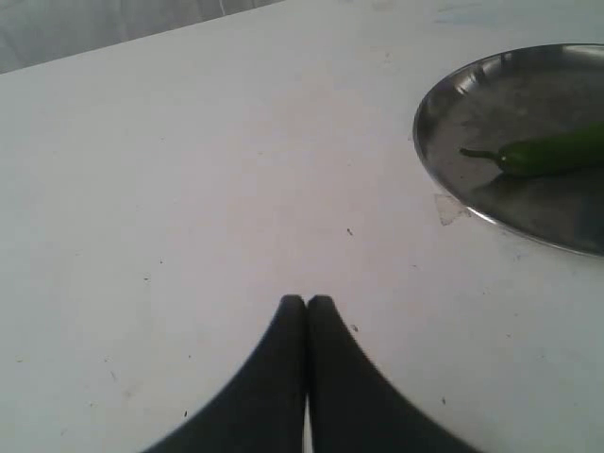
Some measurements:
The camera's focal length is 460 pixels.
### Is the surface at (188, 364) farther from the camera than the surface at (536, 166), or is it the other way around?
the surface at (536, 166)

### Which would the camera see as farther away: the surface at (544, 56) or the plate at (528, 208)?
the surface at (544, 56)

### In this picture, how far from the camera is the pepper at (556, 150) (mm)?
306 mm

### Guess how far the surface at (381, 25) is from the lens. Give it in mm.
571 mm

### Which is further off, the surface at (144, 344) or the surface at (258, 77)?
the surface at (258, 77)

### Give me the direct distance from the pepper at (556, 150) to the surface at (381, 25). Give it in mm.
329 mm

